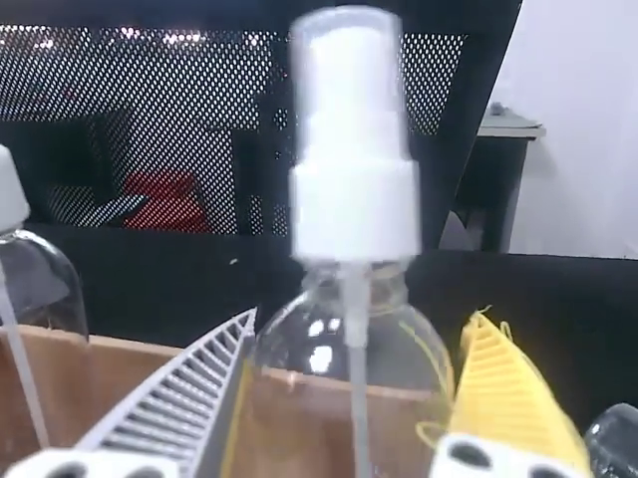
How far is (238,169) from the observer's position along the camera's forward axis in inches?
14.83

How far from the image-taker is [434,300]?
0.329 meters

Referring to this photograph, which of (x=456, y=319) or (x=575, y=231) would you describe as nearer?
(x=456, y=319)

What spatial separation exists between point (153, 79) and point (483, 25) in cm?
22.7

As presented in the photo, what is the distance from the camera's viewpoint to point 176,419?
8.3cm

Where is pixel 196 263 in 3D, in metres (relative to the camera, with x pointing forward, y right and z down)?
(0.378, -0.092, 0.025)

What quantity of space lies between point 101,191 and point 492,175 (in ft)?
4.057

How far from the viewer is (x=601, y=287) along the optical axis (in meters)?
0.353

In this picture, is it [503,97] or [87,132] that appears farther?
[503,97]

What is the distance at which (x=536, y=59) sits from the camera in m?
1.288

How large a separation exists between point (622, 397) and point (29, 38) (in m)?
0.422

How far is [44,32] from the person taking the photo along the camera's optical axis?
317mm

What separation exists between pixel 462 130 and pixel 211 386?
0.941 feet

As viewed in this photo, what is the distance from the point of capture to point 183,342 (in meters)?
0.277

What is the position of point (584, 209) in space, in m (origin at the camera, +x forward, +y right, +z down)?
(1.332, 0.812, -0.069)

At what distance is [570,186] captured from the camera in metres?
1.335

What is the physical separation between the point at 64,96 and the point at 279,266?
0.695 feet

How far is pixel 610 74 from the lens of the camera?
3.898ft

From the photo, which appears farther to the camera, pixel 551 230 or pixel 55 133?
pixel 551 230

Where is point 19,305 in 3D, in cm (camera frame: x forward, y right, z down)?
(12.1, -7.7, 1.9)

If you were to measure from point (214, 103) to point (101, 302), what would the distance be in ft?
0.546
